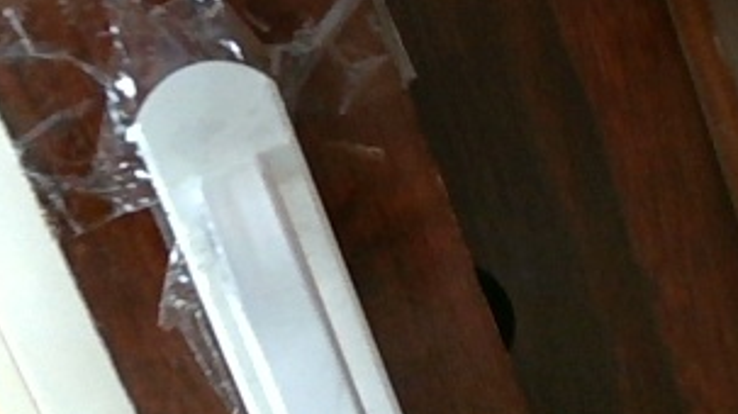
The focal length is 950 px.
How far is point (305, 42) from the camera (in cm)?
20.8
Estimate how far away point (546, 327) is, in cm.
31.3
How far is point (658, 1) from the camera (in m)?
0.305
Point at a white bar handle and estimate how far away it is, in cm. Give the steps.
Position in the image: (300, 342)
Edges: (248, 412), (378, 357)
Size in the image = √((378 - 248)² + (412 - 357)²) = 141 px
Actual size ≈ 2.7 cm
Depth = focal length × actual size / size in the image = 950 × 2.7 / 141 = 18.2 cm
